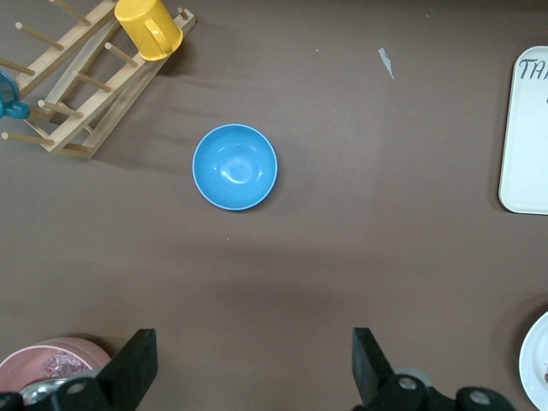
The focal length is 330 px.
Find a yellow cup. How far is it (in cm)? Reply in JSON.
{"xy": [145, 19], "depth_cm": 44.4}
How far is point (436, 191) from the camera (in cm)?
55.3
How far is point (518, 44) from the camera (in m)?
0.528
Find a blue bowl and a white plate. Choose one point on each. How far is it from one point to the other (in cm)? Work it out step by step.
Blue bowl: pixel (235, 163), depth ≈ 55.5 cm
White plate: pixel (524, 175), depth ≈ 54.0 cm
Difference across the image ≈ 47.7 cm
Depth difference = 55.5 - 54.0 = 1.5 cm
Distance = √(difference across the image² + depth difference²) = √(47.7² + 1.5²) = 47.7 cm
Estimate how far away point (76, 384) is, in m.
0.104
